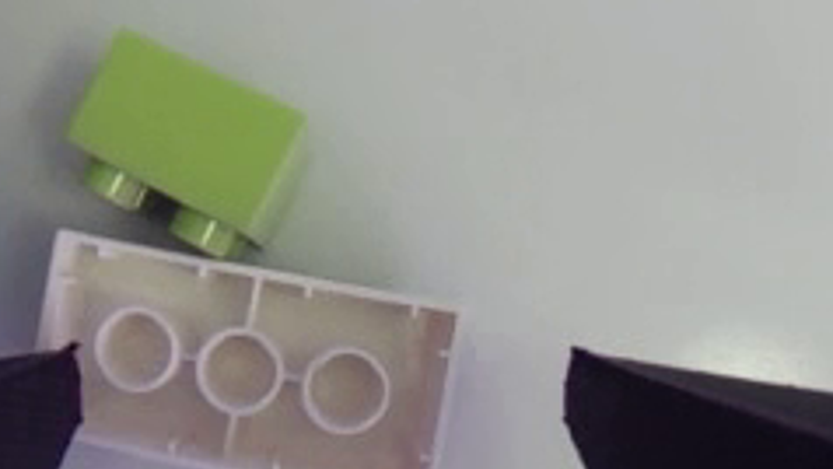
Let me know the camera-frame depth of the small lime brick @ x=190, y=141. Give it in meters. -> Approx. 0.110 m
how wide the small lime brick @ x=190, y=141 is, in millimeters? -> Approx. 21 mm
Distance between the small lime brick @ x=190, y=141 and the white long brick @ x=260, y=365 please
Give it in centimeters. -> Approx. 3.5 cm
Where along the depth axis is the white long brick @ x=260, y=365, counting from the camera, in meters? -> Approx. 0.117 m
